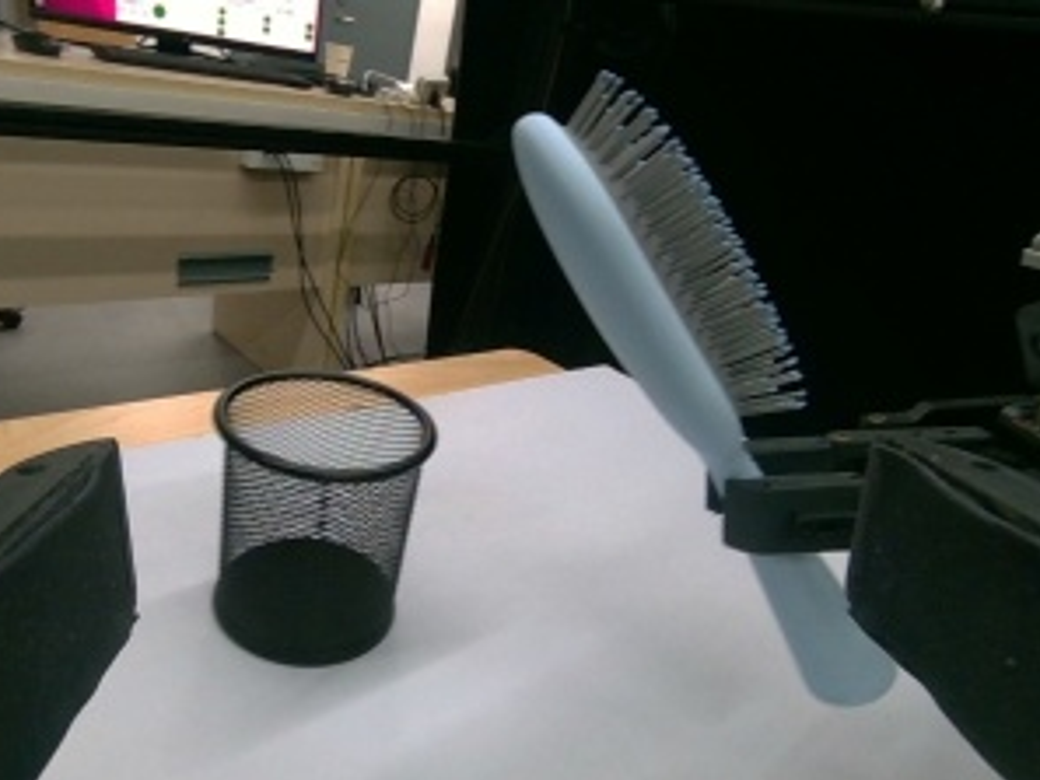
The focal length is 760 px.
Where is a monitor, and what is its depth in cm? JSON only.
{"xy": [281, 40], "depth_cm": 173.3}
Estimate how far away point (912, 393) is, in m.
1.163
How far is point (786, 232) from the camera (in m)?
1.293
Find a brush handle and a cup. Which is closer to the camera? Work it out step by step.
Brush handle: at (845, 666), depth ≈ 24.8 cm
Cup: at (330, 435), depth ≈ 34.3 cm
Compare the depths: 24.8 < 34.3
Closer to the camera: brush handle
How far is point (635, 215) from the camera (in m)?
0.210
